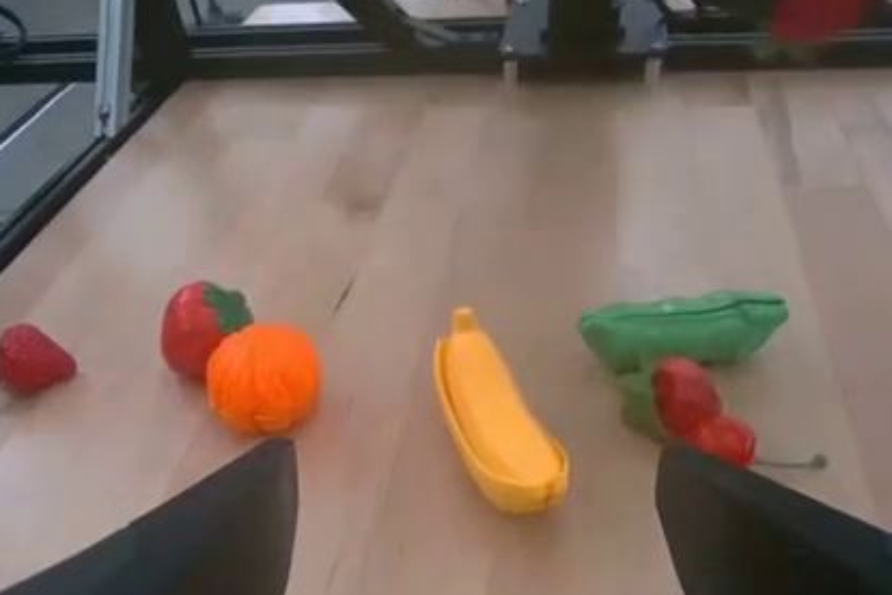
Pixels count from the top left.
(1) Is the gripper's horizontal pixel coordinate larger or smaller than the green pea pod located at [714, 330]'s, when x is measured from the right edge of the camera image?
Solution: larger
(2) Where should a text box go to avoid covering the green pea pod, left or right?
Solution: left
